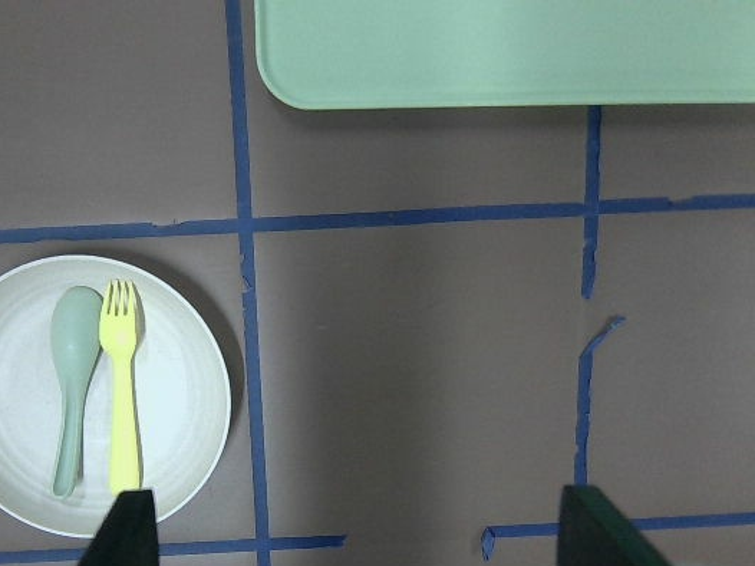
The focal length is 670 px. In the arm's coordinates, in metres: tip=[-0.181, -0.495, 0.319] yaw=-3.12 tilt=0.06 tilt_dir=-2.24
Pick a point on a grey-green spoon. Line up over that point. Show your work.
Grey-green spoon: pixel (73, 326)
Going straight down, the gripper lands at: (317, 323)
Gap right in the picture ~ -0.169 m
Gap up in the picture ~ 0.003 m
Picture right, in the arm's axes = (cos(yaw), sin(yaw)) = (cos(-3.12), sin(-3.12)) = (-1.000, -0.022)
Picture up, in the arm's axes = (-sin(yaw), cos(yaw)) = (0.022, -1.000)
Move = gap right * picture right + gap up * picture up = -0.169 * (-1.000, -0.022) + 0.003 * (0.022, -1.000) = (0.169, 0.001) m
Goal = tip + move = (-0.181, -0.495) + (0.169, 0.001) = (-0.012, -0.494) m
Distance to move = sqrt(0.169**2 + 0.001**2) = 0.169 m
Already lined up (within 0.02 m)? 0.169 >= 0.02, so no
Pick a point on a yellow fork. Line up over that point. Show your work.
Yellow fork: pixel (118, 326)
Going straight down, the gripper lands at: (317, 323)
Gap right in the picture ~ -0.137 m
Gap up in the picture ~ 0.002 m
Picture right, in the arm's axes = (cos(yaw), sin(yaw)) = (cos(-3.12), sin(-3.12)) = (-1.000, -0.022)
Picture up, in the arm's axes = (-sin(yaw), cos(yaw)) = (0.022, -1.000)
Move = gap right * picture right + gap up * picture up = -0.137 * (-1.000, -0.022) + 0.002 * (0.022, -1.000) = (0.137, 0.001) m
Goal = tip + move = (-0.181, -0.495) + (0.137, 0.001) = (-0.044, -0.494) m
Distance to move = sqrt(0.137**2 + 0.001**2) = 0.137 m
Already lined up (within 0.02 m)? 0.137 >= 0.02, so no
